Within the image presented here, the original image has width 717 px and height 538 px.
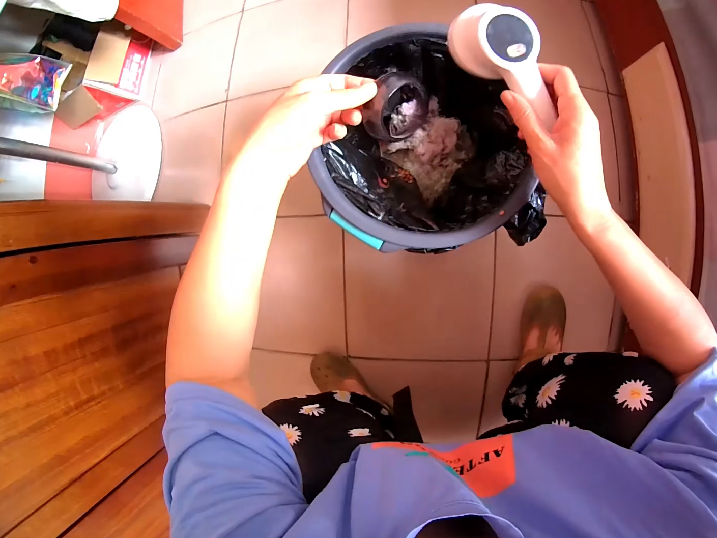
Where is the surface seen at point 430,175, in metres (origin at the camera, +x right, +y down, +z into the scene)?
(0.104, -0.138, 0.438)

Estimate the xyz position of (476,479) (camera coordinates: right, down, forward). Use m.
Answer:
(0.106, 0.197, 0.227)

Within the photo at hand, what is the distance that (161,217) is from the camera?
47.1 cm

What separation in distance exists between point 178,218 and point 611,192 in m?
0.87

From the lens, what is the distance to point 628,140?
0.45m

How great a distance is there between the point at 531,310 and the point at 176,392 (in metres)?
0.59

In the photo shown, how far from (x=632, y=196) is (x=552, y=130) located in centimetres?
52.3

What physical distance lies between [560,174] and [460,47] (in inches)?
5.61

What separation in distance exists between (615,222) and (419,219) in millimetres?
209

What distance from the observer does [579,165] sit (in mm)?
182

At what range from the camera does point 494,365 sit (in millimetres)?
606

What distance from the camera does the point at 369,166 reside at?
389 millimetres

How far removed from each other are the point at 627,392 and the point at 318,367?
566 millimetres

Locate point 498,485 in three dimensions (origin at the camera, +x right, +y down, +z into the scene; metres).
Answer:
(0.115, 0.186, 0.200)

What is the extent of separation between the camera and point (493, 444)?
260 mm

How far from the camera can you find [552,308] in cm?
52.6

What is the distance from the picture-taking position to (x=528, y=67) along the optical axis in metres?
0.19

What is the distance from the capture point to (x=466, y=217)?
0.33 meters
